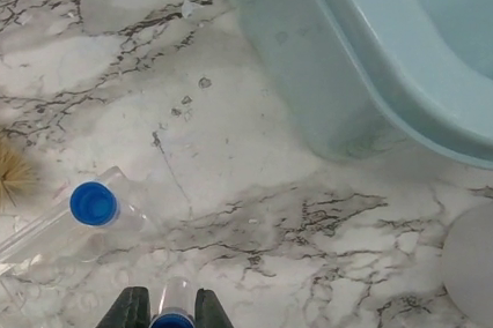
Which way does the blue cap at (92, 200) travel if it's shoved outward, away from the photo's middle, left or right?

Left.

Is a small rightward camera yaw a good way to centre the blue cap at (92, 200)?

No.

